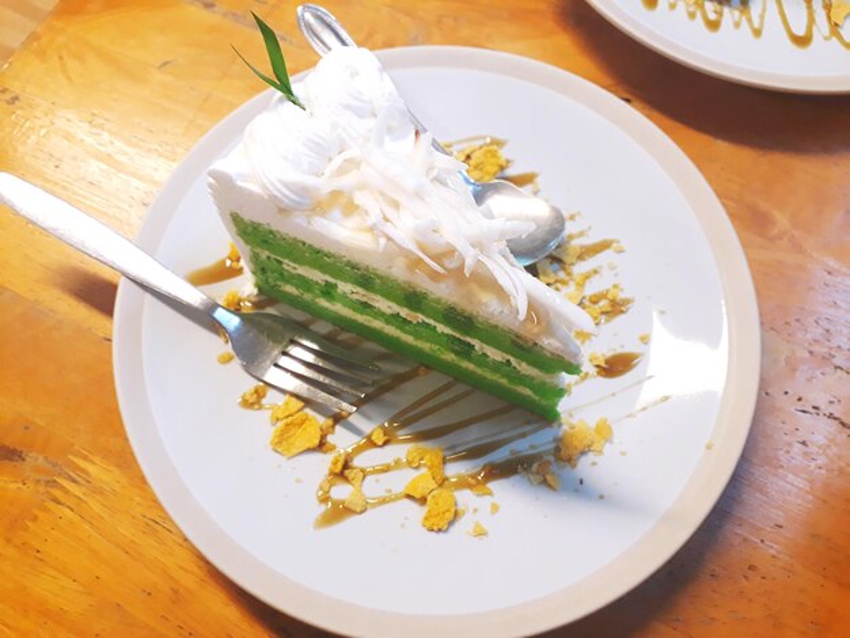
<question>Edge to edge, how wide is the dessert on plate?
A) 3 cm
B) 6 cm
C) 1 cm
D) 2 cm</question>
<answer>B</answer>
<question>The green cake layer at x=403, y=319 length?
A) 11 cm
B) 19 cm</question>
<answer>A</answer>
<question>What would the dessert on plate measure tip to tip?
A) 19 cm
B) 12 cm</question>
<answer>B</answer>
